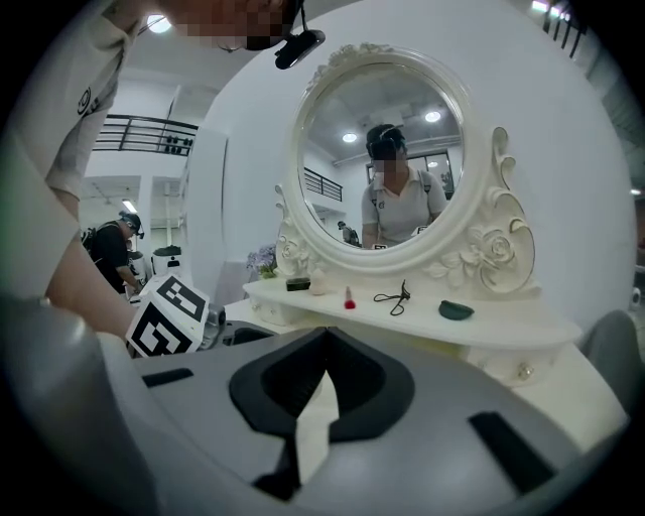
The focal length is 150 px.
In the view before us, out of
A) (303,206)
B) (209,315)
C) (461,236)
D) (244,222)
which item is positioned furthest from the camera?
(244,222)

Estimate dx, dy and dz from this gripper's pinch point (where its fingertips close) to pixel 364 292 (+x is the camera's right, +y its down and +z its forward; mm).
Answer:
(95, 32, 221)

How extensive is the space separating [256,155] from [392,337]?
0.859 meters

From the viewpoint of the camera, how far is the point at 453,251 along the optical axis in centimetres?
22.7

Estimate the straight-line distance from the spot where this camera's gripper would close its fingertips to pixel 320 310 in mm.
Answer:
171

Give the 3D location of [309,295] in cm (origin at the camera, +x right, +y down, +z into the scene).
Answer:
(-3.4, 9.4, 33.7)

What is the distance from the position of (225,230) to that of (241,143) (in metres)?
0.580

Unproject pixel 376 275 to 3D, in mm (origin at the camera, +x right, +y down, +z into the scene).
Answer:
(111, 45, 315)

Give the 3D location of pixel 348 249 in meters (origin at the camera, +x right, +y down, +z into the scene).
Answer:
(0.055, -0.012, 0.352)

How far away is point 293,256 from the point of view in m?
0.456

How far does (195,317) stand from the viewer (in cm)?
11.4

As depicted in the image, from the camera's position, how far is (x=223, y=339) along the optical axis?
0.495ft

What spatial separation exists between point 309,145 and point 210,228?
0.881 meters

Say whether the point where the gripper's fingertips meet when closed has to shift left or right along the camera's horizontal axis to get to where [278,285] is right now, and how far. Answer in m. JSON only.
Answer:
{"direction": "left", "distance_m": 0.130}

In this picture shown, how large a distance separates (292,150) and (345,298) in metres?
0.479

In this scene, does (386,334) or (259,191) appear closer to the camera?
(386,334)

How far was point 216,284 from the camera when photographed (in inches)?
35.89

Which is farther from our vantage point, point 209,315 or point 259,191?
point 259,191

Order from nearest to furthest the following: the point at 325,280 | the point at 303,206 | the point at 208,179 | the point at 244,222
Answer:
the point at 325,280 < the point at 303,206 < the point at 244,222 < the point at 208,179

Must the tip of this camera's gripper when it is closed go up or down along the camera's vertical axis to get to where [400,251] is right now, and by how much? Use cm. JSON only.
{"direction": "up", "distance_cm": 5.9}

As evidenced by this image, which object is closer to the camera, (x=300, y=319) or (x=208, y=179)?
(x=300, y=319)

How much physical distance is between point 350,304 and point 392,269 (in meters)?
0.110

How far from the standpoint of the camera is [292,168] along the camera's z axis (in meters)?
0.454

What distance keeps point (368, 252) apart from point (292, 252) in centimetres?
23.6

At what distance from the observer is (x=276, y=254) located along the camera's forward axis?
0.513 meters

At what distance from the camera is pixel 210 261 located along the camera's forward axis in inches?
35.00

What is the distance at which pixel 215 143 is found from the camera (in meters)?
0.858
